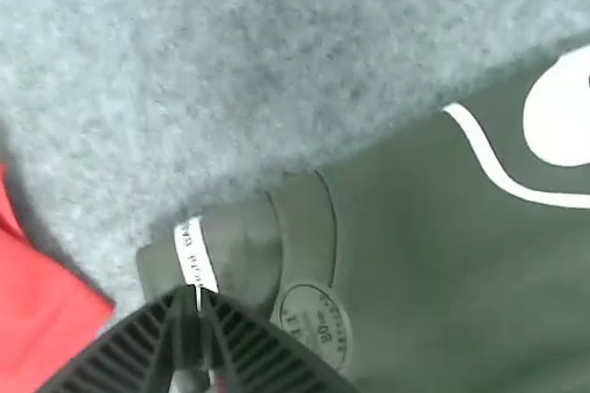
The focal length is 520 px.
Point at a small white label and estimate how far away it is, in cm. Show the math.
Position in the image: (191, 259)
Endpoints: (179, 261), (207, 253)
Size in the image = sqrt((207 - 179)**2 + (261 - 253)**2) = 29 px
Physical size ~ 1.1 cm
Depth = focal length * physical size / size in the image = 520 * 1.1 / 29 = 19.7 cm
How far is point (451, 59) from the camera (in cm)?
18.6
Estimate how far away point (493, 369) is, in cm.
19.3
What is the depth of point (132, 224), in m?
0.205
